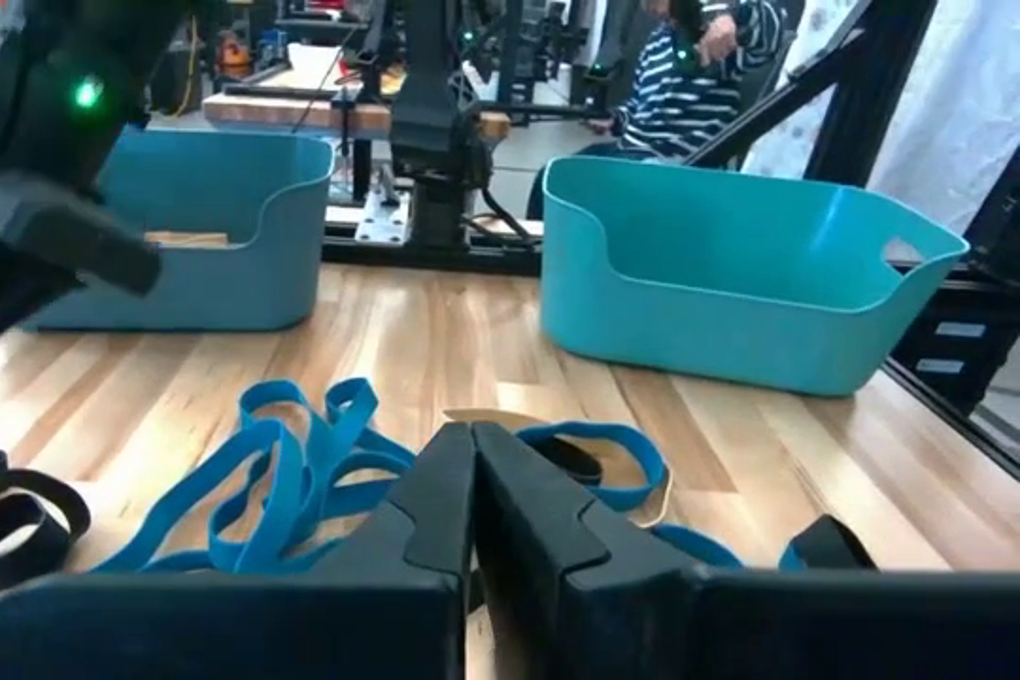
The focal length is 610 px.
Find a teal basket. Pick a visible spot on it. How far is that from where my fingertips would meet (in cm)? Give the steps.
Where the fingertips would meet: pixel (476, 452), depth ≈ 11.0 cm
Teal basket: pixel (720, 276), depth ≈ 57.2 cm
Forward = object depth − fingertip depth = 57.2 − 11.0 = 46.2 cm
Right of the fingertips ≈ 27.3 cm
Down from the fingertips ≈ -8.4 cm
Total distance = √(forward² + right² + down²) = √(46.2² + 27.3² + (-8.4)²) = 54.3 cm
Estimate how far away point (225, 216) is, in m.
0.582
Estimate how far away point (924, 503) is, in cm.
34.9
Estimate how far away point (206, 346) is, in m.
0.454
